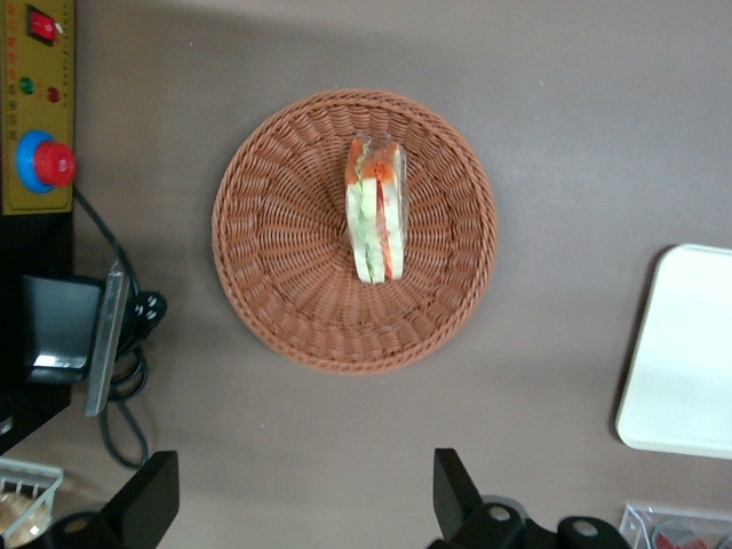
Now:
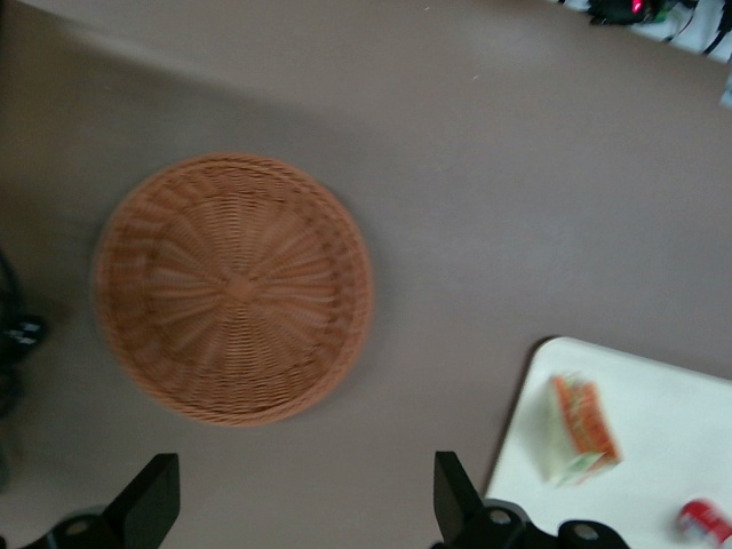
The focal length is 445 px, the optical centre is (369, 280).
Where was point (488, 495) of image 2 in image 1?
[620, 415]
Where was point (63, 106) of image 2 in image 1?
[150, 71]
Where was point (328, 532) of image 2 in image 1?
hidden
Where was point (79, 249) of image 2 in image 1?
[185, 218]
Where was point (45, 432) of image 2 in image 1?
[177, 405]
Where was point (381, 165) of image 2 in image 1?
[482, 86]
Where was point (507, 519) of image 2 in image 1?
on the gripper
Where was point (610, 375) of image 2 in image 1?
out of view
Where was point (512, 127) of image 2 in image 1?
[618, 24]
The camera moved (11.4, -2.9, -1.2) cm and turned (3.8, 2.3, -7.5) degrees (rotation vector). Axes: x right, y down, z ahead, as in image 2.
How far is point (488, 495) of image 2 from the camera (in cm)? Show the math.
Match in image 1: (620, 415)
Lens distortion: small
Corrected for the turn = (620, 415) rotated by (-3.8, -2.3, 7.5) degrees = (581, 476)
Disparity in x = 581 − 488 = 93 px
Pixels from centre = 581 − 369 = 212 px
Depth = (focal length × move right − pixels from centre × move ahead) ÷ disparity = (445 × 11.4 − 212 × (-1.2)) ÷ 93 = (5073 − (-254.4)) ÷ 93 = 5327.4 ÷ 93 = 57.3 cm
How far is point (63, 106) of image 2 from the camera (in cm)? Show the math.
Match in image 1: (150, 71)
Lens distortion: small
Corrected for the turn = (150, 71) rotated by (-3.8, -2.3, 7.5) degrees = (162, 75)
Disparity in x = 162 − 63 = 99 px
Pixels from centre = 162 − 369 = -207 px
Depth = (focal length × move right − pixels from centre × move ahead) ÷ disparity = (445 × 11.4 − (-207) × (-1.2)) ÷ 99 = (5073 − 248.4) ÷ 99 = 4824.6 ÷ 99 = 48.7 cm
